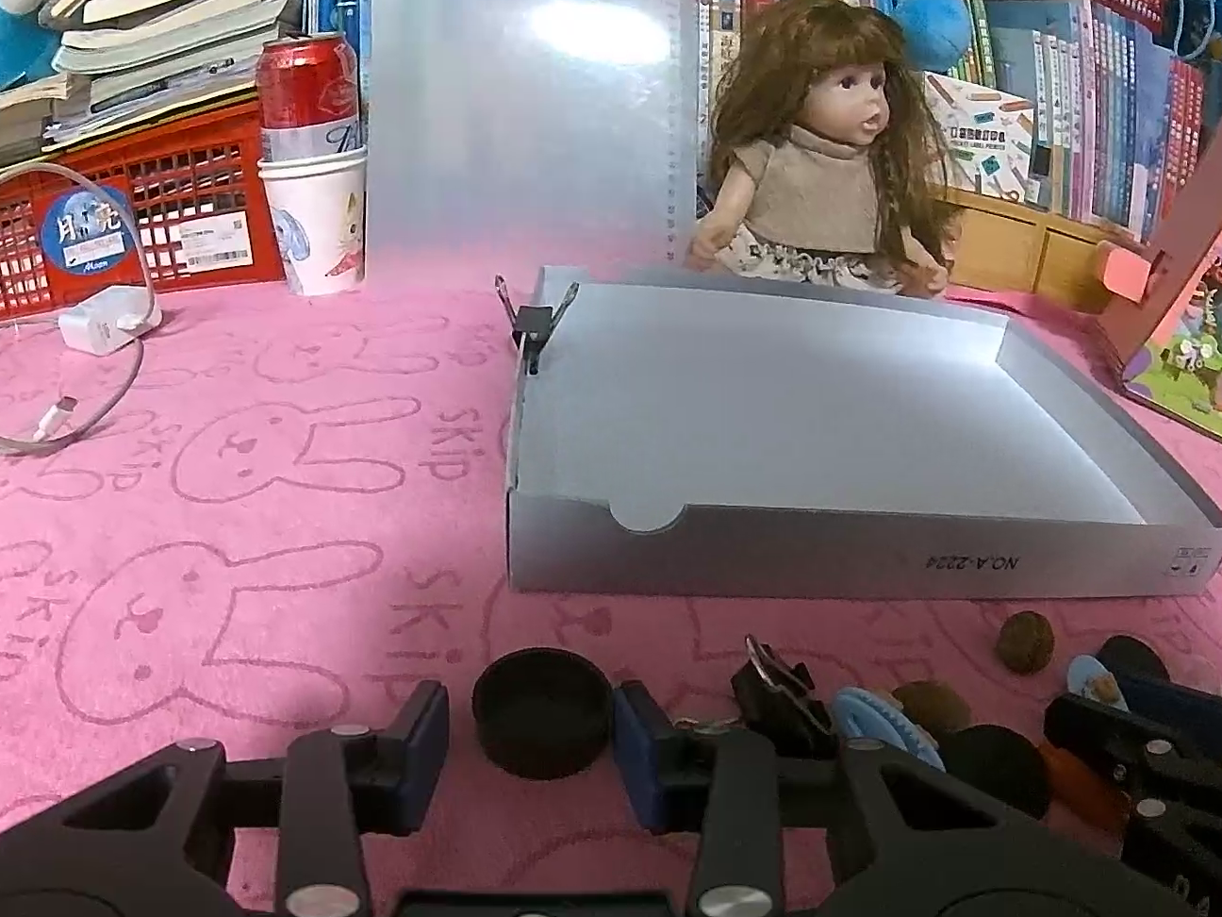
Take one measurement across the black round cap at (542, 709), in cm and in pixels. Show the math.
True span ≈ 3.1 cm
Endpoints: (542, 648), (542, 779)
Span in pixels = 779 - 648 = 131 px
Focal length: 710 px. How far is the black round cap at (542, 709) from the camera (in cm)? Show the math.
Distance = focal length * true span / span in pixels = 710 * 3.1 / 131 = 16.8 cm
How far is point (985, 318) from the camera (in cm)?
35.9
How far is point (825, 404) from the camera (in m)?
0.308
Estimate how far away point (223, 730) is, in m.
0.167
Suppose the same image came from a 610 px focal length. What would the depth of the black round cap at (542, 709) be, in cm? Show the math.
Distance = focal length * true span / span in pixels = 610 * 3.1 / 131 = 14.4 cm
